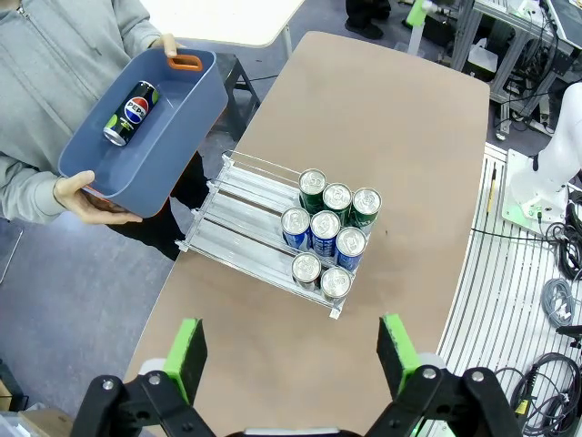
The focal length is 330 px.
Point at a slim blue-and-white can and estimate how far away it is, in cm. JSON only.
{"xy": [296, 218], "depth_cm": 56.6}
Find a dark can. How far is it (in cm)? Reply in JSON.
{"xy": [120, 129], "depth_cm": 52.0}
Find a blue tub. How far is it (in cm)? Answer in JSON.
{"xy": [118, 168], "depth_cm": 54.3}
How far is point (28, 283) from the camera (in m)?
1.666
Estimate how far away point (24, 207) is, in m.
0.439
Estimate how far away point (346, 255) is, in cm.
53.6
